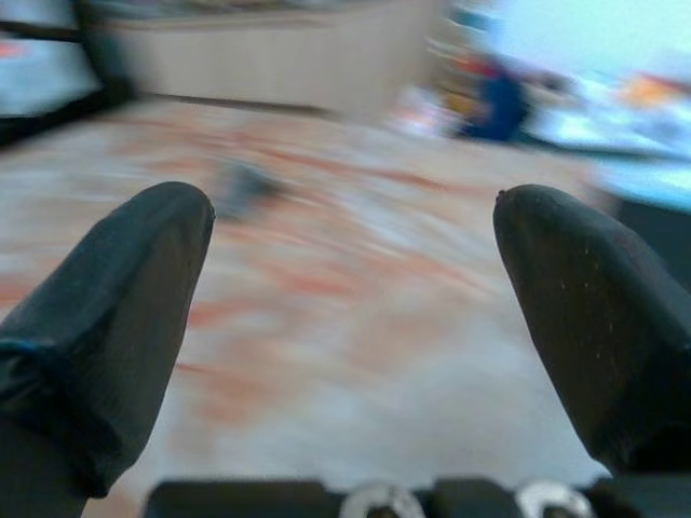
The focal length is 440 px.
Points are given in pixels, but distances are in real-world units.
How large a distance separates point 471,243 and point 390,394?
0.21 meters

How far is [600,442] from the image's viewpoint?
0.07 meters

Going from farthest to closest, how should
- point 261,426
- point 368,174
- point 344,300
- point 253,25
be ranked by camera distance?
point 253,25 → point 368,174 → point 344,300 → point 261,426

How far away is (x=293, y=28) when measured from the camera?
0.83 metres

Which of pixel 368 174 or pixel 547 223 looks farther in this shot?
pixel 368 174

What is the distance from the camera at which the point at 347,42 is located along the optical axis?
828 millimetres

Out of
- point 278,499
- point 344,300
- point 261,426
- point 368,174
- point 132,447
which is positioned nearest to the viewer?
point 278,499

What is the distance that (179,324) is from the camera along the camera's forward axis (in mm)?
85

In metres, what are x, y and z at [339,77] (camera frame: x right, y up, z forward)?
(-0.009, 0.336, 0.837)

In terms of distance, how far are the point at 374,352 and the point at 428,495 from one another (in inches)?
10.67

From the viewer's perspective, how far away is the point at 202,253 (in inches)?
3.93

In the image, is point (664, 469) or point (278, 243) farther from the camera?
point (278, 243)

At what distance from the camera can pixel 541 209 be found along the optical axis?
0.09 meters

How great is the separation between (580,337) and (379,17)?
0.93m

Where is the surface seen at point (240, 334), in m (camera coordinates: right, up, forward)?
(-0.084, -0.066, 0.353)

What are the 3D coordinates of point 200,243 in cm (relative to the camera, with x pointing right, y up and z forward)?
(-3.2, 0.2, 9.7)

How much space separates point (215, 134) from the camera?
2.851 ft

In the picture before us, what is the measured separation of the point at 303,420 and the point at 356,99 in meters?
0.74

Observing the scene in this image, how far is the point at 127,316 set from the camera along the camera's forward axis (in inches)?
2.53

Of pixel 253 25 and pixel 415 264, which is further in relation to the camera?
pixel 253 25

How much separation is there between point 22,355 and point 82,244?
0.75 inches

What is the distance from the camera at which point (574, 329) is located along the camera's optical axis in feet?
0.24

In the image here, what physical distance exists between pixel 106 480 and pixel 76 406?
0.77 inches
